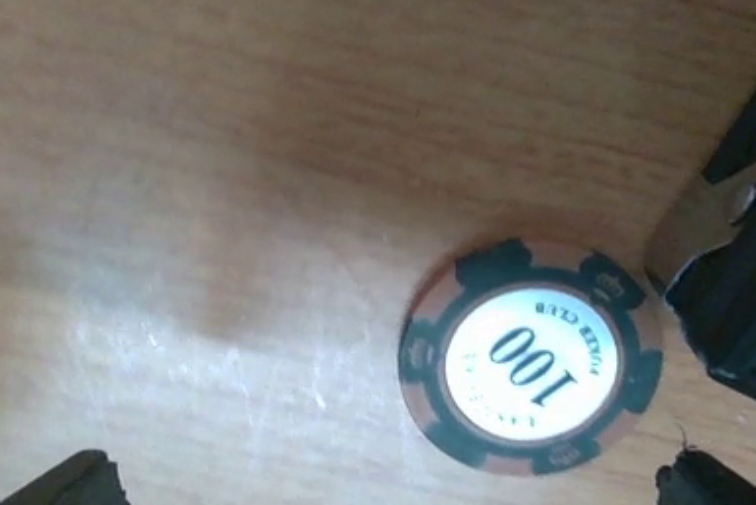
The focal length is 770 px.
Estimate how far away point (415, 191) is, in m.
0.110
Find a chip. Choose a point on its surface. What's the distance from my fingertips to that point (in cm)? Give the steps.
Where the fingertips would meet: pixel (390, 491), depth: about 9.5 cm
Chip: pixel (531, 356), depth: about 11.6 cm
Forward = object depth - fingertip depth = 11.6 - 9.5 = 2.1 cm
Right of the fingertips: about 2.1 cm
Down from the fingertips: about -1.3 cm
Distance = sqrt(forward^2 + right^2 + down^2) = sqrt(2.1^2 + 2.1^2 + (-1.3)^2) = 3.2 cm
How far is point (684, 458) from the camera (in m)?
0.086
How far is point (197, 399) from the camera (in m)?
0.122
